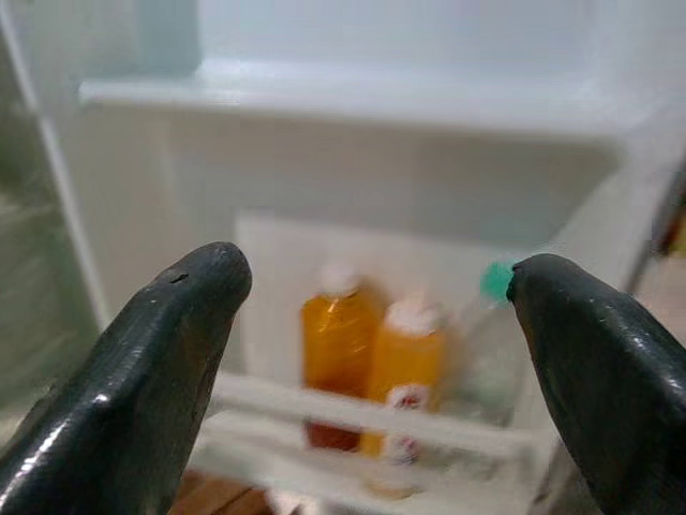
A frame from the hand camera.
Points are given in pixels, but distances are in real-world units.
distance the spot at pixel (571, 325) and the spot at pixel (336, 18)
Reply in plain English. The distance separating the spot at pixel (571, 325) and the spot at pixel (336, 18) is roughly 23.8 cm.
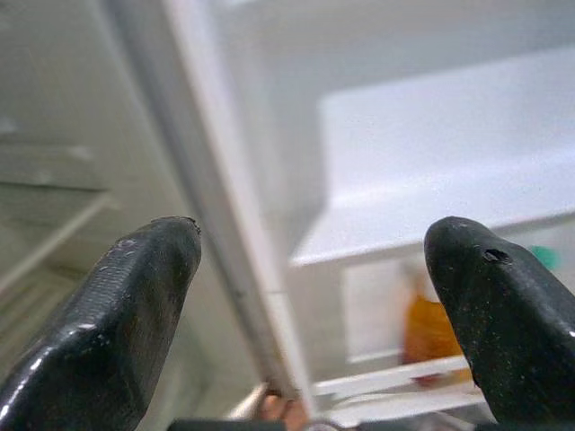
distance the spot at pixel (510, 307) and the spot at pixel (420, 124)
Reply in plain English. The distance separating the spot at pixel (510, 307) and the spot at pixel (420, 124) is roughly 27.0 cm.
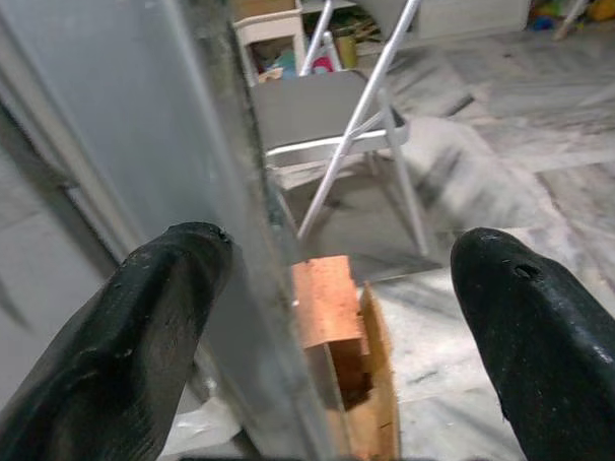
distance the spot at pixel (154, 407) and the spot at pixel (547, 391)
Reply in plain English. The distance separating the spot at pixel (154, 407) and the spot at pixel (547, 391) is roughly 6.3 cm.
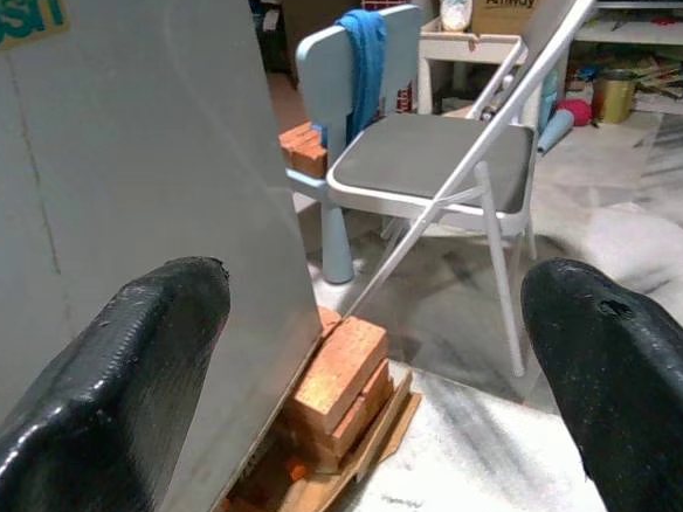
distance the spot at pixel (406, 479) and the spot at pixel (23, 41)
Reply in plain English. The distance separating the spot at pixel (406, 479) and the spot at pixel (23, 41) is roughly 86.1 cm.
